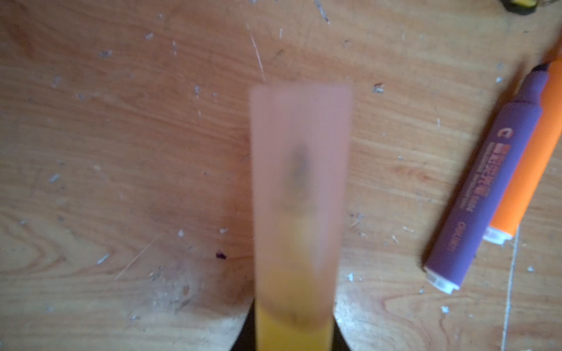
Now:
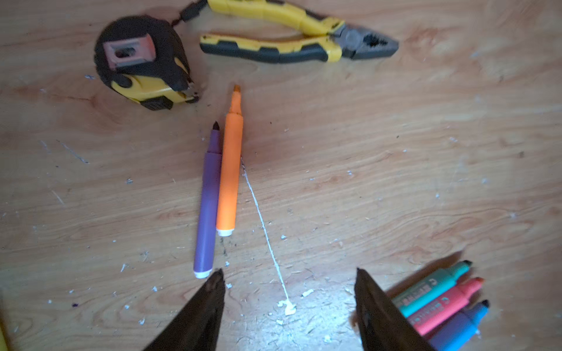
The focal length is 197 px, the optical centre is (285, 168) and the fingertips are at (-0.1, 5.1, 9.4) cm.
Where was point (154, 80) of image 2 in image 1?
out of view
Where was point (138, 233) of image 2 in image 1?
[358, 181]
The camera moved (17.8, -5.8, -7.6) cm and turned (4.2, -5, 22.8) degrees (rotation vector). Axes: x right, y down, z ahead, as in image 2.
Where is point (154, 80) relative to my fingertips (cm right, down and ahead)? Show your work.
In image 1: out of view, so can't triangulate
Depth by eye ≈ 15.1 cm
Right of the camera ≈ -10.1 cm
Down from the camera ≈ -6.3 cm
From the fingertips = (right, down, depth) − fingertips = (-10.1, -6.3, 15.1) − (-0.1, 5.1, 9.4) = (-10.0, -11.4, 5.7) cm
Would the fingertips close on that exact spot? no
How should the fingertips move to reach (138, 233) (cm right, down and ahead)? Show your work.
In image 1: (358, 181)
Lens distortion: small
Corrected for the turn = (358, 181) rotated by (-4.2, 5, -22.8) degrees = (380, 162)
Parallax in x = 380 − 138 = 242 px
Pixels from centre = 380 − 285 = 95 px
Depth = (focal length × move right − pixels from centre × move ahead) / parallax = (197 × 17.8 − 95 × (-7.6)) / 242 = (3506.6 − (-722)) / 242 = 4228.6 / 242 = 17.5 cm
Right of the camera ≈ -13.2 cm
Down from the camera ≈ 5.4 cm
From the fingertips = (right, down, depth) − fingertips = (-13.2, 5.4, 17.5) − (-0.1, 5.1, 9.4) = (-13.1, 0.3, 8.1) cm
Would the fingertips close on that exact spot? no
